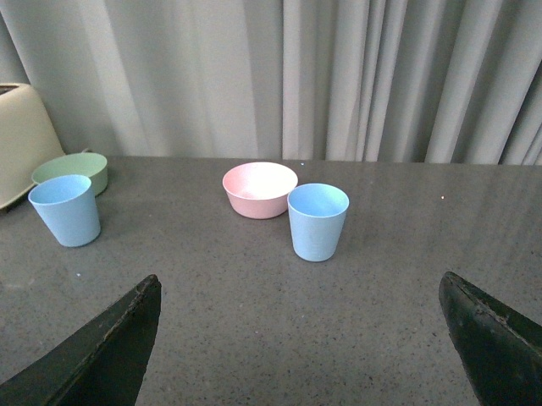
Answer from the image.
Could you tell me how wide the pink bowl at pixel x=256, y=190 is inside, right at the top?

About 11.4 cm.

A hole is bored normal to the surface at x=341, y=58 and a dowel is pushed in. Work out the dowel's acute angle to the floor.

About 4 deg.

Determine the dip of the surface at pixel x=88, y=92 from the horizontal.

About 86 deg.

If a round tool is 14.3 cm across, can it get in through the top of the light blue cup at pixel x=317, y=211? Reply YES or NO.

NO.

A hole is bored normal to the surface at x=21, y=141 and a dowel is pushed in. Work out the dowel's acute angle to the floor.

About 1 deg.

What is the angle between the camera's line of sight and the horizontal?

About 33 deg.

